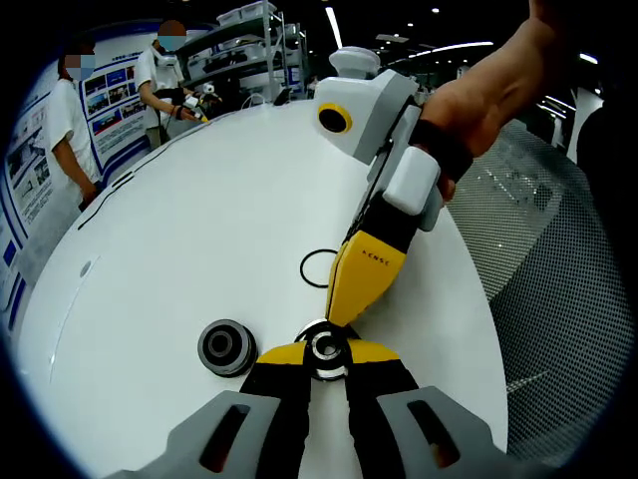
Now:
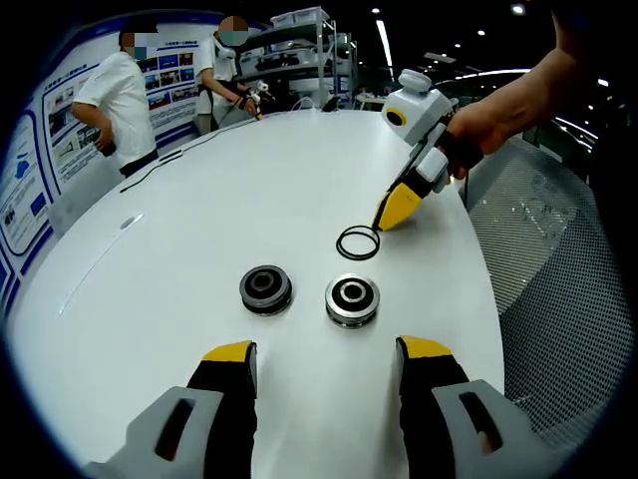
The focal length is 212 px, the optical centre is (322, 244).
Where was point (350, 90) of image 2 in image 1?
[302, 80]
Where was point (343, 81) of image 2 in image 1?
[294, 72]
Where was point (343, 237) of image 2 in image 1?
[305, 262]
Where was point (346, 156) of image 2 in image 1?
[300, 154]
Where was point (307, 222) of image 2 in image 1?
[262, 248]
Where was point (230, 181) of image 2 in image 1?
[178, 204]
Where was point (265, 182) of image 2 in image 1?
[213, 200]
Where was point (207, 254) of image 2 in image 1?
[162, 305]
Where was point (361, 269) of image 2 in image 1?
hidden
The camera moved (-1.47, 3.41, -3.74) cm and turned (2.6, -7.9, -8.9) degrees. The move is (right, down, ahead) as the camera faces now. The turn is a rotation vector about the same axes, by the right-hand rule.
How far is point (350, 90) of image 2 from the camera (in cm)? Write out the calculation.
Same point in image 1: (302, 80)
Lens distortion: too large to triangulate
Estimated depth ≈ 284.7 cm
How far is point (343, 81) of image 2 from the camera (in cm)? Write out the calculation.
Same point in image 1: (294, 72)
Lens distortion: too large to triangulate
Estimated depth ≈ 268.6 cm
